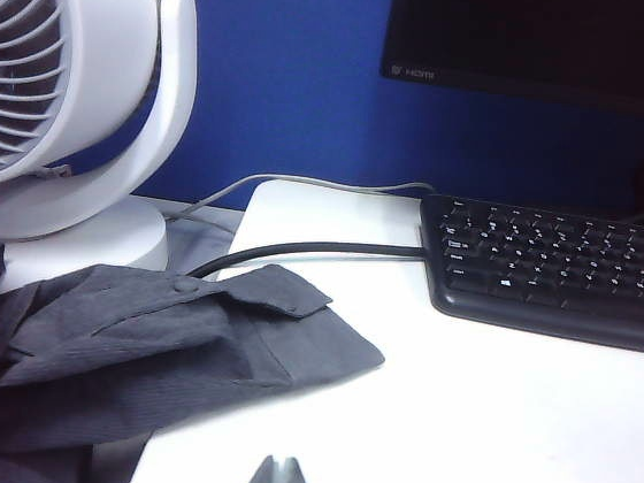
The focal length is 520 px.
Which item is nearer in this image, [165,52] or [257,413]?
[257,413]

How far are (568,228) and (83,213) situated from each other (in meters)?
0.368

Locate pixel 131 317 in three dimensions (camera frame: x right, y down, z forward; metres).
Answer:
(-0.086, 0.035, 0.238)

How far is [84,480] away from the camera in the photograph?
219 mm

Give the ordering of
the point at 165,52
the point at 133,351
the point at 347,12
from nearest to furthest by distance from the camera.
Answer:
the point at 133,351 → the point at 165,52 → the point at 347,12

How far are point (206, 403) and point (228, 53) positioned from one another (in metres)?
0.383

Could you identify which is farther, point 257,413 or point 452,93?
point 452,93

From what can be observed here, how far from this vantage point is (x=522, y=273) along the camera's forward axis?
1.198ft

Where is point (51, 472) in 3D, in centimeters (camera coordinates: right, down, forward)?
(-10.5, 8.9, 20.3)

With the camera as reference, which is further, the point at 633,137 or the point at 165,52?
the point at 633,137

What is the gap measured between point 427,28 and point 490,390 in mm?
248

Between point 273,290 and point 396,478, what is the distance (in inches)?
5.58

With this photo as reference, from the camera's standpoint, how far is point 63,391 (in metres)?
0.206

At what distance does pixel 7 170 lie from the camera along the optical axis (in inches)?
11.62

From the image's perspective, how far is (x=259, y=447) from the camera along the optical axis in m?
0.233

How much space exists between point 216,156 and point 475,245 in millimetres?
306

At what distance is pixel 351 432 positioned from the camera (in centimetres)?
24.7

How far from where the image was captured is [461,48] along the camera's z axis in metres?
0.378

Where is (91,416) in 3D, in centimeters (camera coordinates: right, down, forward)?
(-9.2, 7.0, 20.9)

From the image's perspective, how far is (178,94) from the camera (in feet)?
1.179

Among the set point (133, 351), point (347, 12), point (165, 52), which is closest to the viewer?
point (133, 351)

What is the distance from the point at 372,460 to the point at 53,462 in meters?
0.132

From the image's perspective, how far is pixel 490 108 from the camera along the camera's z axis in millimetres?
522
